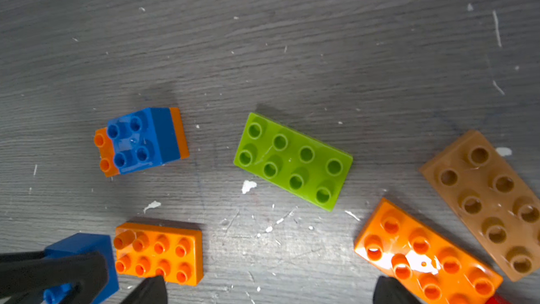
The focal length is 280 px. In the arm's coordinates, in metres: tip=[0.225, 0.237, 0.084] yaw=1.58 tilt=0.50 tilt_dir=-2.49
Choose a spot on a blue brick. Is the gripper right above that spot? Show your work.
Blue brick: pixel (140, 133)
Where the gripper would land: (317, 215)
Gap right in the picture ≈ -0.095 m
Gap up in the picture ≈ 0.045 m
Picture right, in the arm's axes = (cos(yaw), sin(yaw)) = (cos(1.58), sin(1.58)) = (-0.009, 1.000)
Picture up, in the arm's axes = (-sin(yaw), cos(yaw)) = (-1.000, -0.009)
Move = gap right × picture right + gap up × picture up = -0.095 × (-0.009, 1.000) + 0.045 × (-1.000, -0.009) = (-0.044, -0.095) m
Goal = tip + move = (0.225, 0.237) + (-0.044, -0.095) = (0.181, 0.142) m
Distance to move = √((-0.044)² + (-0.095)²) = 0.105 m
Lined up (within 0.02 m)? 0.105 ≥ 0.02, so no
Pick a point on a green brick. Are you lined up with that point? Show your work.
Green brick: pixel (299, 164)
Where the gripper would land: (317, 215)
Gap right in the picture ≈ -0.010 m
Gap up in the picture ≈ 0.030 m
Picture right, in the arm's axes = (cos(yaw), sin(yaw)) = (cos(1.58), sin(1.58)) = (-0.009, 1.000)
Picture up, in the arm's axes = (-sin(yaw), cos(yaw)) = (-1.000, -0.009)
Move = gap right × picture right + gap up × picture up = -0.010 × (-0.009, 1.000) + 0.030 × (-1.000, -0.009) = (-0.030, -0.010) m
Goal = tip + move = (0.225, 0.237) + (-0.030, -0.010) = (0.195, 0.227) m
Distance to move = √((-0.030)² + (-0.010)²) = 0.032 m
Lined up (within 0.02 m)? 0.032 ≥ 0.02, so no
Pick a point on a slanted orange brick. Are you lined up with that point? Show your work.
Slanted orange brick: pixel (435, 270)
Where the gripper would land: (317, 215)
Gap right in the picture ≈ 0.062 m
Gap up in the picture ≈ -0.017 m
Picture right, in the arm's axes = (cos(yaw), sin(yaw)) = (cos(1.58), sin(1.58)) = (-0.009, 1.000)
Picture up, in the arm's axes = (-sin(yaw), cos(yaw)) = (-1.000, -0.009)
Move = gap right × picture right + gap up × picture up = 0.062 × (-0.009, 1.000) + (-0.017) × (-1.000, -0.009) = (0.016, 0.062) m
Goal = tip + move = (0.225, 0.237) + (0.016, 0.062) = (0.241, 0.299) m
Distance to move = √(0.016² + 0.062²) = 0.064 m
Lined up (within 0.02 m)? 0.064 ≥ 0.02, so no
